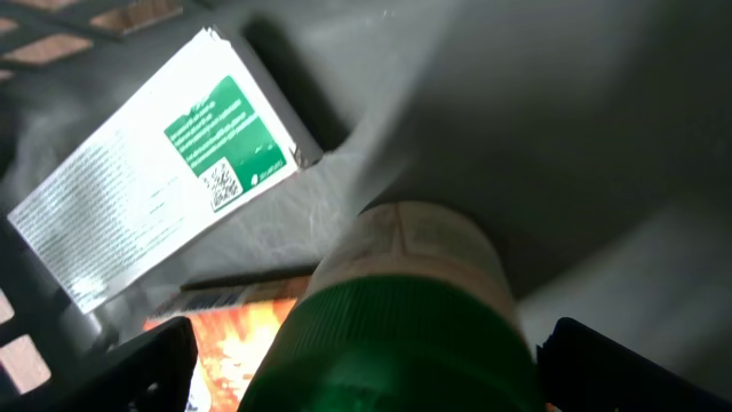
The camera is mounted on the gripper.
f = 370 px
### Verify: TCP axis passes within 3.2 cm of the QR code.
nope

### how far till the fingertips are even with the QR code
4.6 cm

